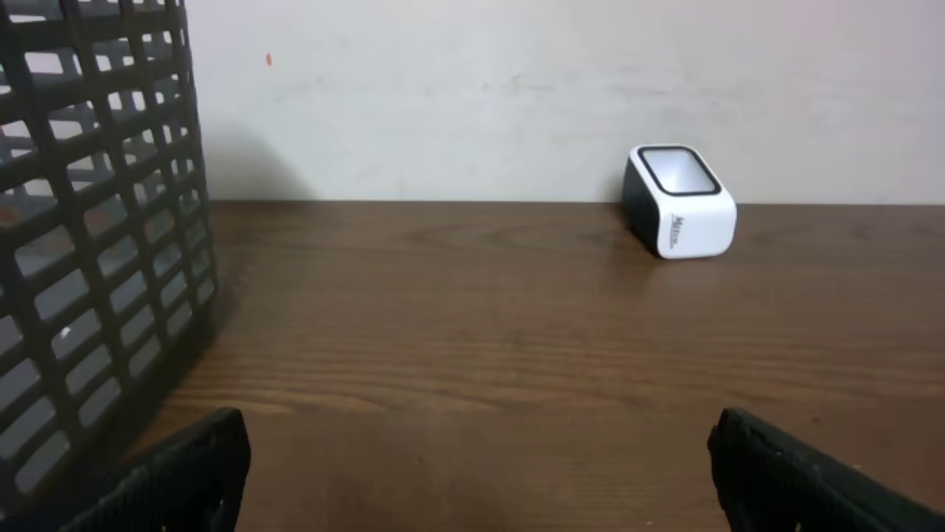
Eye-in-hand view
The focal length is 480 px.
Query: What is the depth gap between the gripper fingertips and the basket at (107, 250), along the approach direction only? I need it in inches.
Result: 6.0 in
Query: What direction, left or right, puts the gripper in line with the basket?
Result: left
